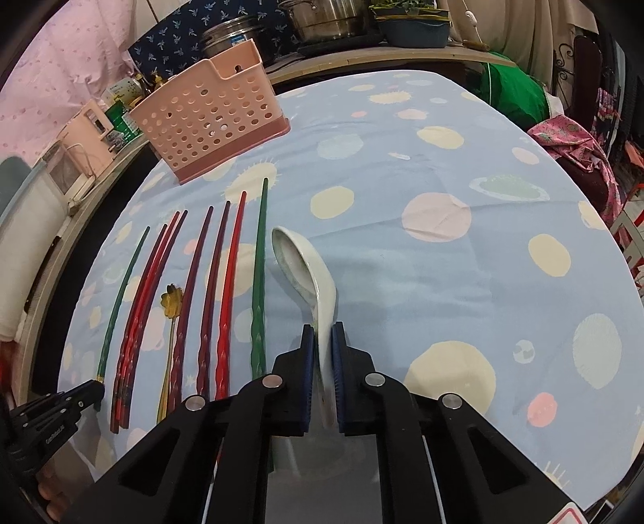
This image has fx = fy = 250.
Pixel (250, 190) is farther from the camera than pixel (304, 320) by 91 mm.
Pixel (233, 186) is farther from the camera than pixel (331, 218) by 71 mm.
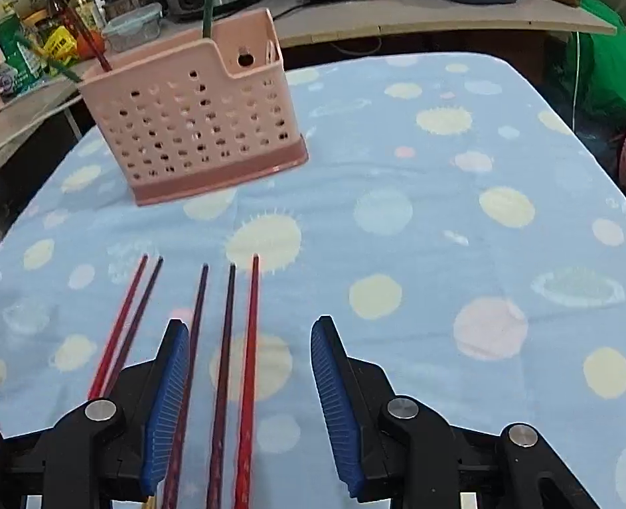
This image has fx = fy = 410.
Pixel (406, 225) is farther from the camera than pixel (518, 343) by 83 mm.
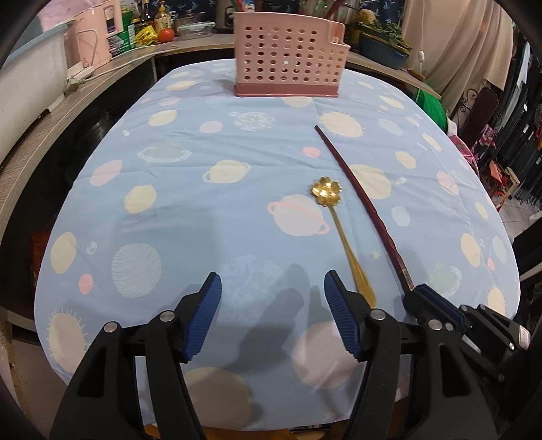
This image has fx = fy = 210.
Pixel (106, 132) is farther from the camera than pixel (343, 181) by 192 mm.
